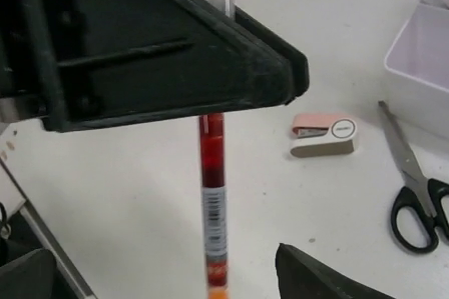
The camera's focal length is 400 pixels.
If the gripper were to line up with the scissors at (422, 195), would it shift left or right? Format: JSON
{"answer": "right"}
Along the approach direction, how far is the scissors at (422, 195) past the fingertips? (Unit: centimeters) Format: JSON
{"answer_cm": 14.2}
